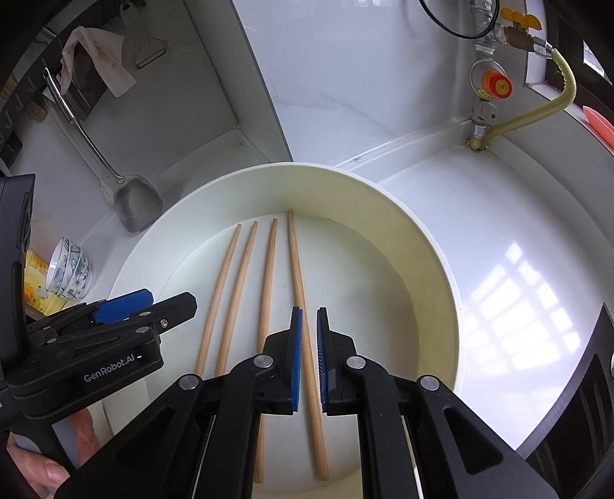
- greater camera distance (the spot at 160,232, the spot at 456,153): the spot at 456,153
- measured depth of the spot at 308,439: 12.9 cm
- the spot at 474,233 or the spot at 488,367 in front: the spot at 488,367
